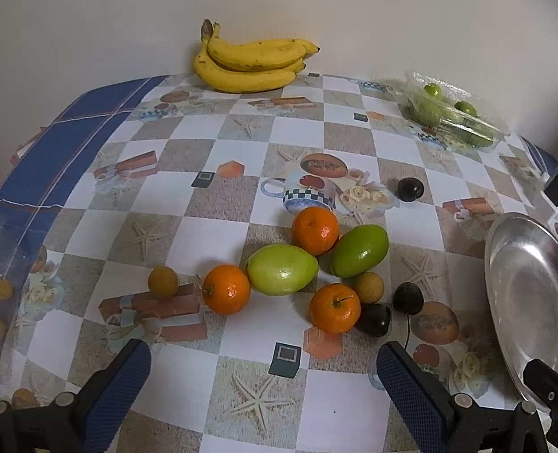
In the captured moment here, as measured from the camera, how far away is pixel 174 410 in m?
0.153

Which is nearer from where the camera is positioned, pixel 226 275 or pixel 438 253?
pixel 226 275

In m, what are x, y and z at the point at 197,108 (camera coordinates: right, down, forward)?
(-0.121, -0.185, 0.381)

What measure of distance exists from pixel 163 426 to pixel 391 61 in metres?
0.622

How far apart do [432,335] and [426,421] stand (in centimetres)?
15.9

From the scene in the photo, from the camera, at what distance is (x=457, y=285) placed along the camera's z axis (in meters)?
0.219

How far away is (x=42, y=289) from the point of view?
202 mm

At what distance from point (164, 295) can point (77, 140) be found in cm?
37.1

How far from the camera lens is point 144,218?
25.6 cm

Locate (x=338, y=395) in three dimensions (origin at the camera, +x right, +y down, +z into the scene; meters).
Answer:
(0.045, 0.118, 0.164)

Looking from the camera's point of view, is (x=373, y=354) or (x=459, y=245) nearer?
(x=373, y=354)

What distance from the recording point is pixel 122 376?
2.78 inches

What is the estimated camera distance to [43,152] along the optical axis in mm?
356

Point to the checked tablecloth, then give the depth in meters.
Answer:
(186, 233), 0.245 meters

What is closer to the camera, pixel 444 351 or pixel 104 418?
pixel 104 418

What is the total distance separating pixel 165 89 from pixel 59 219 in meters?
0.313

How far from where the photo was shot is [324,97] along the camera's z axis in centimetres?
40.5

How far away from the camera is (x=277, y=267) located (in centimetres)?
19.0
